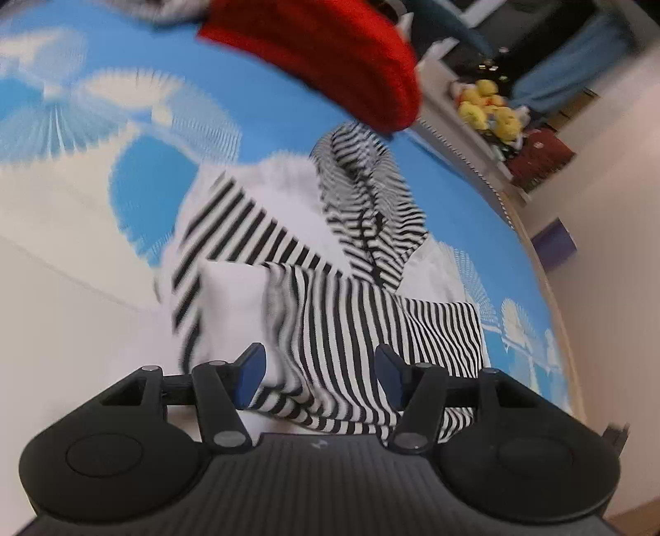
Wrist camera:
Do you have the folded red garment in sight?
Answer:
yes
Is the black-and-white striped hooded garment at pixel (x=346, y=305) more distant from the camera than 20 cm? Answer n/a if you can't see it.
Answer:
yes
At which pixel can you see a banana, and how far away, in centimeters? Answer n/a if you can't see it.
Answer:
n/a
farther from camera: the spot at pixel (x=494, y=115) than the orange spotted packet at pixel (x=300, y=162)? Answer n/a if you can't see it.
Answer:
n/a
